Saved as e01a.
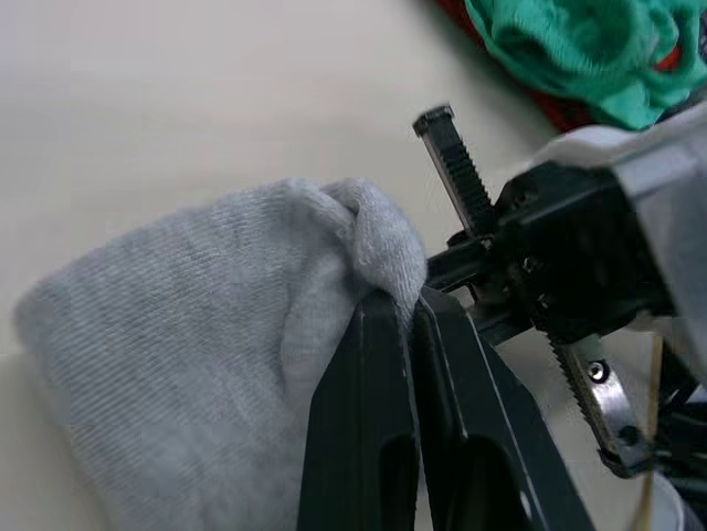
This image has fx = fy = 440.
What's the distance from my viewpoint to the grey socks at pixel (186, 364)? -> 94 millimetres
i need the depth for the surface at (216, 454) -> 92 millimetres
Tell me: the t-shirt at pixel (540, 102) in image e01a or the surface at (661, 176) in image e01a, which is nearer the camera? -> The surface at (661, 176) in image e01a
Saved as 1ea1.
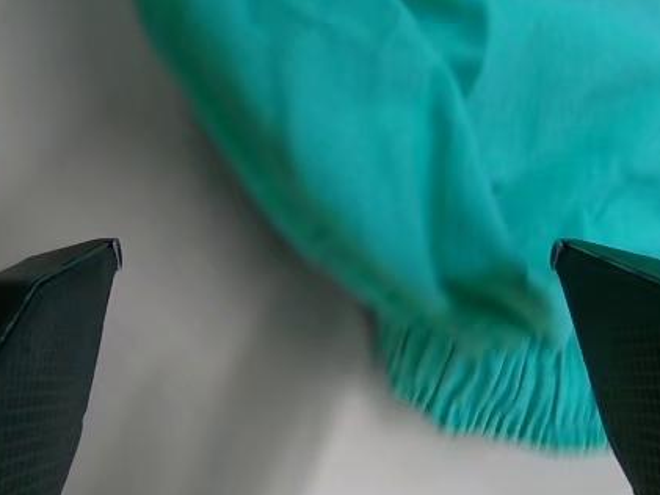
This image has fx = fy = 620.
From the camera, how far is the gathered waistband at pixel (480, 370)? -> 127 millimetres
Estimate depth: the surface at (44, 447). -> 75 millimetres
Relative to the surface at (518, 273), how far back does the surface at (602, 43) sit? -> 20 millimetres
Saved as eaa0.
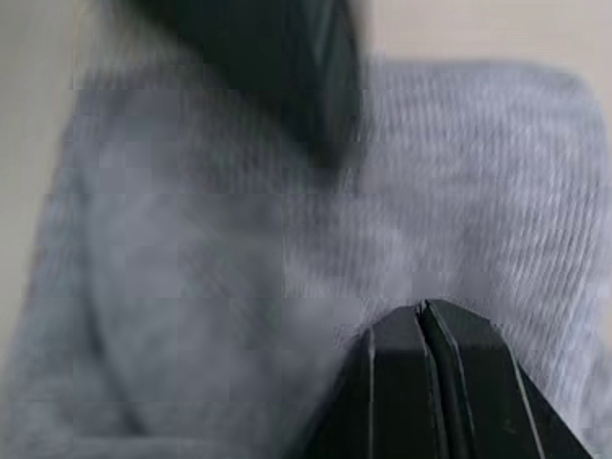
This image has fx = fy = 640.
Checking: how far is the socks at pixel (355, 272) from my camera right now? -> 97 millimetres
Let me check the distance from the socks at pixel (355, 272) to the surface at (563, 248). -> 32 millimetres
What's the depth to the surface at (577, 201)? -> 96 millimetres
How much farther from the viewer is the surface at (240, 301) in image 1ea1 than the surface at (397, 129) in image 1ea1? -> 40 millimetres
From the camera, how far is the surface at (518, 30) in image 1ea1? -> 112 millimetres
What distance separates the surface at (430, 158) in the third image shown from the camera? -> 104 millimetres
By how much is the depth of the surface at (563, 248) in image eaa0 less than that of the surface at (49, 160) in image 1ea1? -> 20 millimetres
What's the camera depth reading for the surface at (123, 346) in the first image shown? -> 87 millimetres
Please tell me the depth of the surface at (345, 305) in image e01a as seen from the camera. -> 93 millimetres
